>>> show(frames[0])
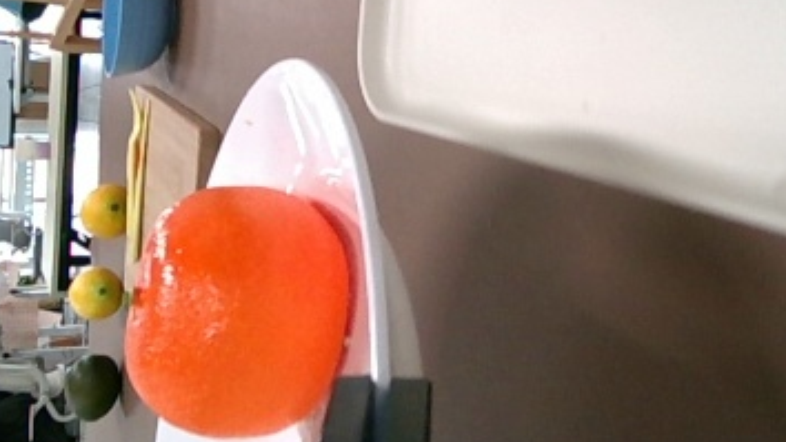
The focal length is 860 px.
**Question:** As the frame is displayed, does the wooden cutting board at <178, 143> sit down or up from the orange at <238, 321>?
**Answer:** up

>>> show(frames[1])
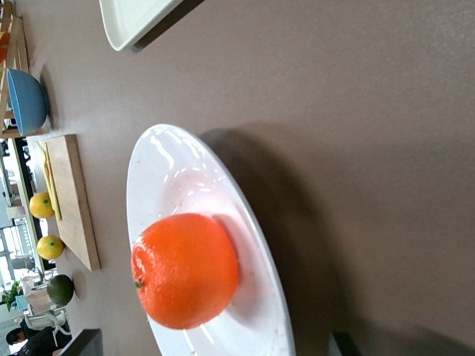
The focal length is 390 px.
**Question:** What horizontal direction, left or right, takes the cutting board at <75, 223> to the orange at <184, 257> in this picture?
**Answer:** right

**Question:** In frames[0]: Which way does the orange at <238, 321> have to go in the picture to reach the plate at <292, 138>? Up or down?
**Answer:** up

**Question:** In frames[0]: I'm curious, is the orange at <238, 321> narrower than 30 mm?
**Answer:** no

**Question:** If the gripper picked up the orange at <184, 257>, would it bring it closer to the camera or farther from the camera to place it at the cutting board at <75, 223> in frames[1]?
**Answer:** farther

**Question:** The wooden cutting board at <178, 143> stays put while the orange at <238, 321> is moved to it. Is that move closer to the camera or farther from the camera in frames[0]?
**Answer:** farther

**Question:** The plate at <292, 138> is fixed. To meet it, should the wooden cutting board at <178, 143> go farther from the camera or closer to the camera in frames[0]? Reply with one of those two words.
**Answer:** closer

